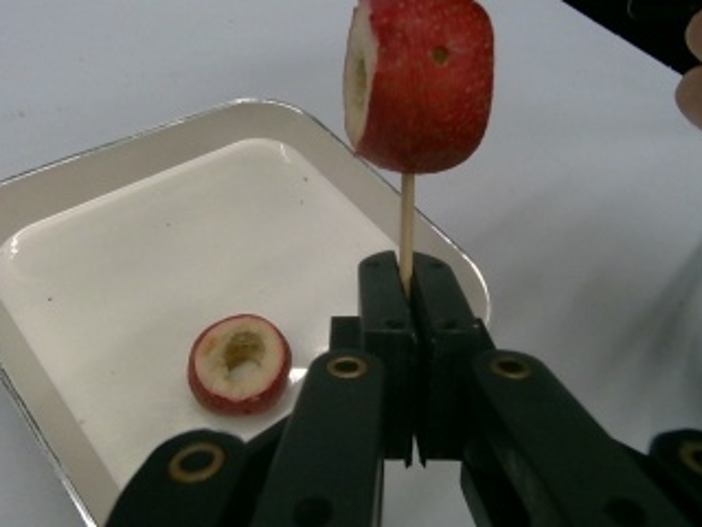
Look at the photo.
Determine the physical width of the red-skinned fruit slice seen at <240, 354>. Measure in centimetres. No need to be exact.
3 centimetres
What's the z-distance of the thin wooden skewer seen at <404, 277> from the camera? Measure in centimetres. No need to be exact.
10 centimetres
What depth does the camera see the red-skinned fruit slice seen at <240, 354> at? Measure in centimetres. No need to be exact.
15 centimetres
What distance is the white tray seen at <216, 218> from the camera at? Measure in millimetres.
197 millimetres
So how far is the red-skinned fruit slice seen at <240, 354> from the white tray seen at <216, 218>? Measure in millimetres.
68 millimetres
